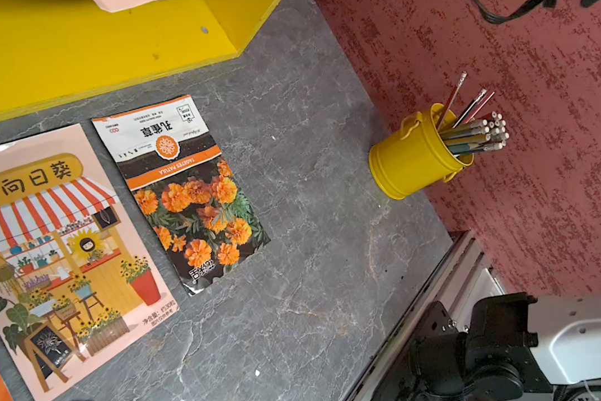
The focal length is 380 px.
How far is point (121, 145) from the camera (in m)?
0.349
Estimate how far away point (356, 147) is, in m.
0.585
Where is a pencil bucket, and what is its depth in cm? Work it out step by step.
Location: (413, 159)
Edges: (375, 180), (442, 140)
Apparent size = √((442 − 375)² + (180 − 140)²) = 78 px
Physical size ≈ 11.1 cm
Distance from the camera = focal length × physical size / apparent size = 380 × 11.1 / 78 = 54.1 cm
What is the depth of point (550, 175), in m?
0.594
